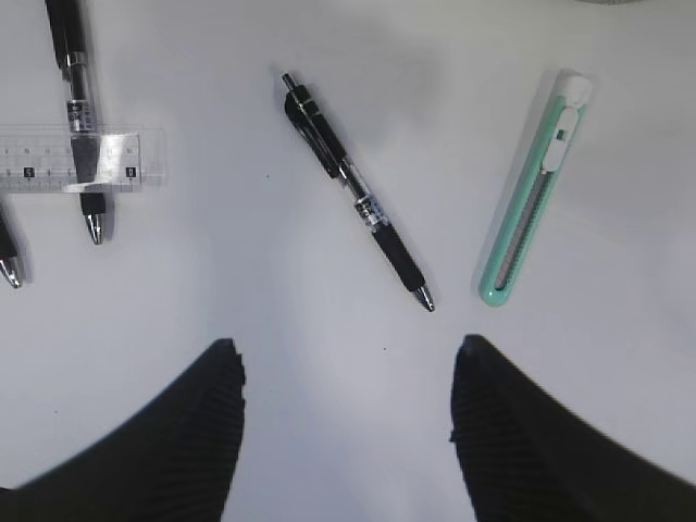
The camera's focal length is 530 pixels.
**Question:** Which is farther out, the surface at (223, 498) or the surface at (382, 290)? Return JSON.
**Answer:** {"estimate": "surface at (382, 290)"}

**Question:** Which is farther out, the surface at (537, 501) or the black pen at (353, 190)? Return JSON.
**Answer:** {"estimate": "black pen at (353, 190)"}

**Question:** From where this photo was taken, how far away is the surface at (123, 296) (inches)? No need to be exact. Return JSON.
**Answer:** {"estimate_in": 11}

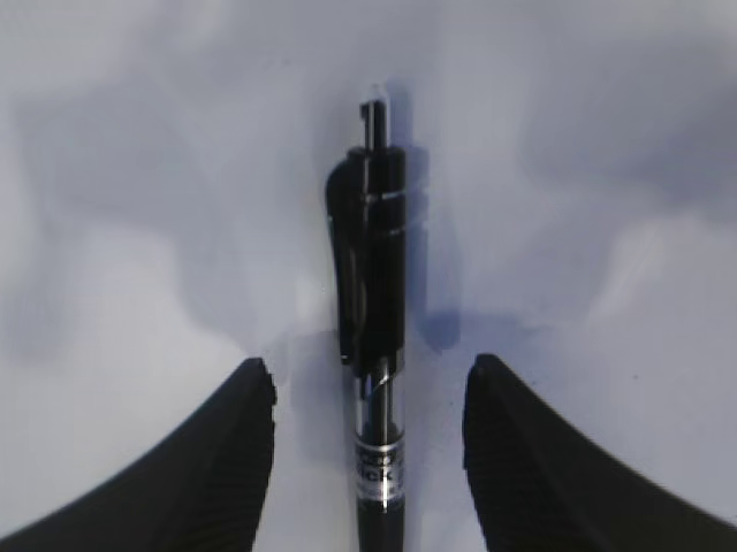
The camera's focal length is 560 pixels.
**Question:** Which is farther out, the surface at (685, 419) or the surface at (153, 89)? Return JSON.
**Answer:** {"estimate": "surface at (685, 419)"}

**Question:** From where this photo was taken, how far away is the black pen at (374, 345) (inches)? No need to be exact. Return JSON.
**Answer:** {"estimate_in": 5}

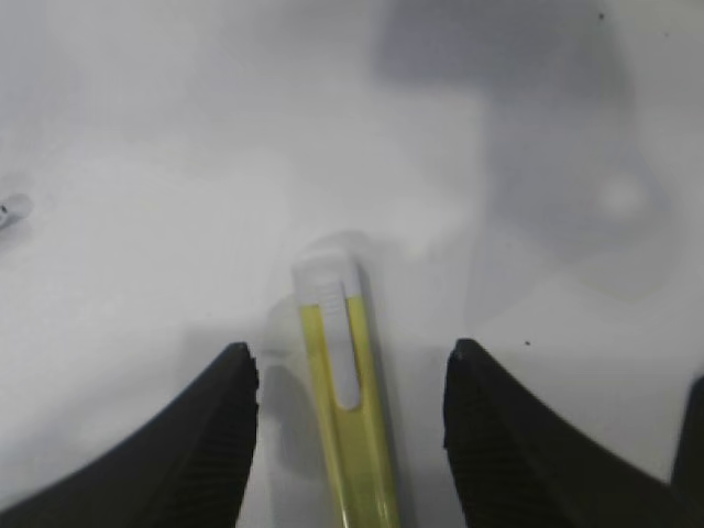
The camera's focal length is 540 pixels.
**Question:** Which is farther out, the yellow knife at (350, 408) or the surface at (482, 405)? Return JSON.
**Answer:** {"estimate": "yellow knife at (350, 408)"}

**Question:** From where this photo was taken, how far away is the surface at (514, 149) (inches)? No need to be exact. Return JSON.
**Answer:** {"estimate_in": 5}

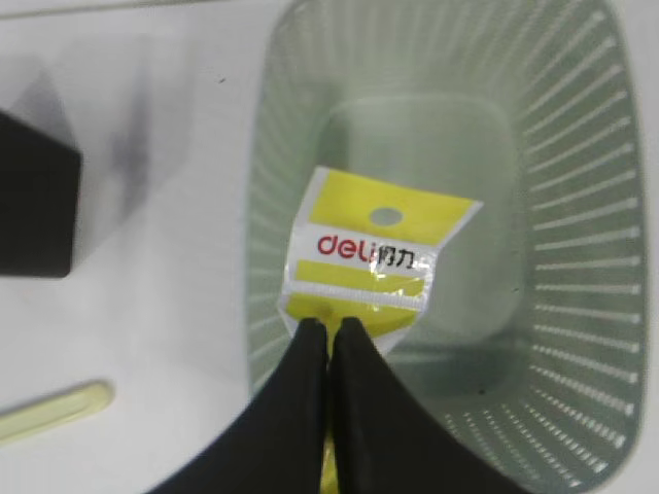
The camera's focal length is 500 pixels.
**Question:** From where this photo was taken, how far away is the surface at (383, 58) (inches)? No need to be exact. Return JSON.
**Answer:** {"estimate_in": 10}

